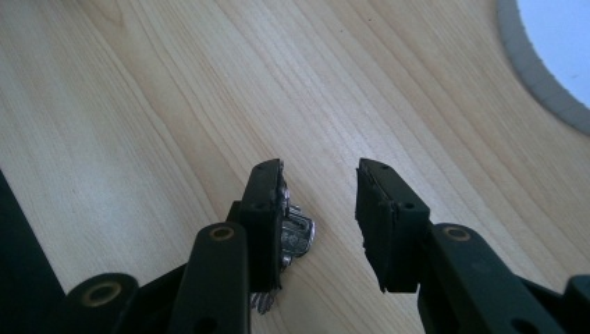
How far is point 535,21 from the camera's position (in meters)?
0.162

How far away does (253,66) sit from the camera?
174 millimetres

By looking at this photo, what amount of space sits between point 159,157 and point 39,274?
0.089 metres

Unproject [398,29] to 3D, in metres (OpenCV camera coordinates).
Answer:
(0.061, -0.080, 0.176)

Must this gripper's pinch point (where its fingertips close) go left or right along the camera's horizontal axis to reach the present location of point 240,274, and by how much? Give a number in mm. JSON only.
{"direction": "left", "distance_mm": 19}

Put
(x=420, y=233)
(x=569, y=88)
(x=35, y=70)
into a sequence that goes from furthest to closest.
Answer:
(x=35, y=70) > (x=569, y=88) > (x=420, y=233)

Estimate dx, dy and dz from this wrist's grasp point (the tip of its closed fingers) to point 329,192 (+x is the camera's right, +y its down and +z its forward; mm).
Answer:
(10, 7, 50)

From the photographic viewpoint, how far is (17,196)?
16.6 cm

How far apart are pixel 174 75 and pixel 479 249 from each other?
6.71 inches

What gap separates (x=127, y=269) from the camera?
159mm

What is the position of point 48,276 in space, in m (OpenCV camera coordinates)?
(-0.132, 0.059, 0.161)

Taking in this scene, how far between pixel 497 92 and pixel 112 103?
219 mm

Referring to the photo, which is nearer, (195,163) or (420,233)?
(420,233)

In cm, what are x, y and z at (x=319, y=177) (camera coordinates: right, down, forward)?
(1.3, 0.6, 16.4)

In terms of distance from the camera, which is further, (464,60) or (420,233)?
(464,60)

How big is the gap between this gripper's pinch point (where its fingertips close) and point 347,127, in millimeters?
66

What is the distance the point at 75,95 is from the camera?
0.174 meters

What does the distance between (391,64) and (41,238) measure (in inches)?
8.49

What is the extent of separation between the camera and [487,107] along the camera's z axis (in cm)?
16.8

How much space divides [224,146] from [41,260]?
117 mm

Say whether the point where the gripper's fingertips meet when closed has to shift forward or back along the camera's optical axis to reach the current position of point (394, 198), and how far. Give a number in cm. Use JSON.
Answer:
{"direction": "back", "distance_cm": 3.5}

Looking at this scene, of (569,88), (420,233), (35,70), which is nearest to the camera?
(420,233)

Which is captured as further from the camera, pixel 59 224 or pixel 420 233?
pixel 59 224

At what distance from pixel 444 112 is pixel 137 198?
0.176 meters

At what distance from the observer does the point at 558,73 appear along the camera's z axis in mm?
156

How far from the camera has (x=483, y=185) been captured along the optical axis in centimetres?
16.2

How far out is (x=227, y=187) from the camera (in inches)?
6.47
